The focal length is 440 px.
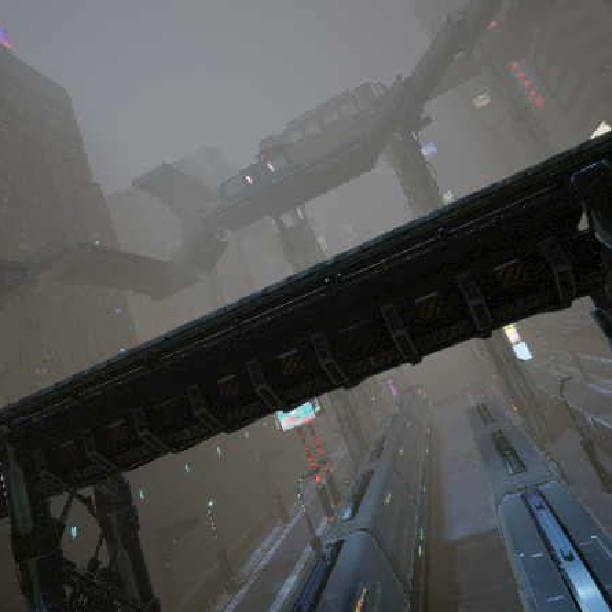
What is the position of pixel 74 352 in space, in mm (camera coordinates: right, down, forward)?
(-23217, 4492, 43576)

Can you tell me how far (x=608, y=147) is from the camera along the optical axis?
6.83 m

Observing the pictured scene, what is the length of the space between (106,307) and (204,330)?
152 ft

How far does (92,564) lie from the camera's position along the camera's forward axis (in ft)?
38.6

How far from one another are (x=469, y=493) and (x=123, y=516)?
93.8 ft

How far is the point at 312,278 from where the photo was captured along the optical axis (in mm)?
7899

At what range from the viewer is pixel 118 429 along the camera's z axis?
9.14 meters

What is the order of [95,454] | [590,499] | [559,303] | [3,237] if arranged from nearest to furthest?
[559,303]
[95,454]
[590,499]
[3,237]

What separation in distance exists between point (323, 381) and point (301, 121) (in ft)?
212

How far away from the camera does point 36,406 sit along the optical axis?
997 centimetres

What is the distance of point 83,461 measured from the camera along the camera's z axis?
961 centimetres

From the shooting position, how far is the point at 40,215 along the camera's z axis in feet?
151

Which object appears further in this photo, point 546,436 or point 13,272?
point 546,436

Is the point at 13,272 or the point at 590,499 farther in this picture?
the point at 13,272

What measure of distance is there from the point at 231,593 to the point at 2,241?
3529 cm

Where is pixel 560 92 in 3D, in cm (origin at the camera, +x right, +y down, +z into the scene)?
(3467, -2939, 5939)

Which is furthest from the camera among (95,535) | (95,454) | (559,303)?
(95,535)

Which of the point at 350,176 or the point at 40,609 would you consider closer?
the point at 40,609

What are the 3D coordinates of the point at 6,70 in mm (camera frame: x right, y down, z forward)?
(-37485, -29432, 50333)

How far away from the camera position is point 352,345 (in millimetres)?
7906

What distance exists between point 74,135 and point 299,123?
1305 inches

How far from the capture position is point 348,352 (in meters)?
8.18

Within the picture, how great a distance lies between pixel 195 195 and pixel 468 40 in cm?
4046
